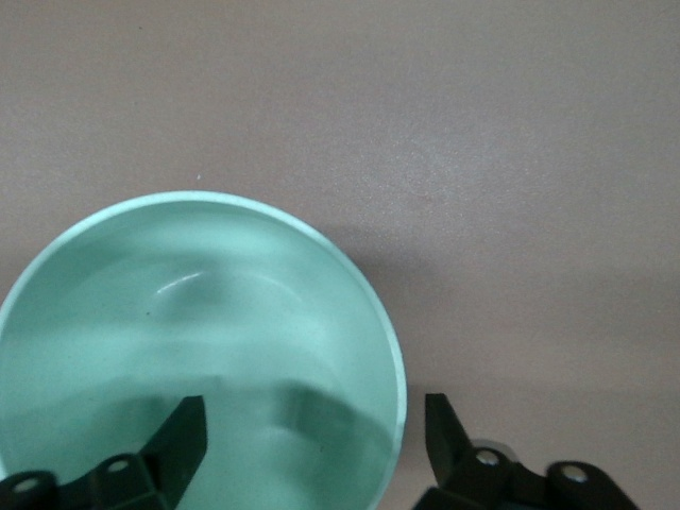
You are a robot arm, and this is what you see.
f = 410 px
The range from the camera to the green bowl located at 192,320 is 6.8 inches.
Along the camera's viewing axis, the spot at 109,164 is 6.9 inches out.
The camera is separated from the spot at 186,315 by 6.8 inches.
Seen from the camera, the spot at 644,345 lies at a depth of 7.2 inches.
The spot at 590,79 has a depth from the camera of 7.0 inches.
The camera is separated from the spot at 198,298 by 6.8 inches.
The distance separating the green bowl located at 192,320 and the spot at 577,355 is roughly 6.7 inches.
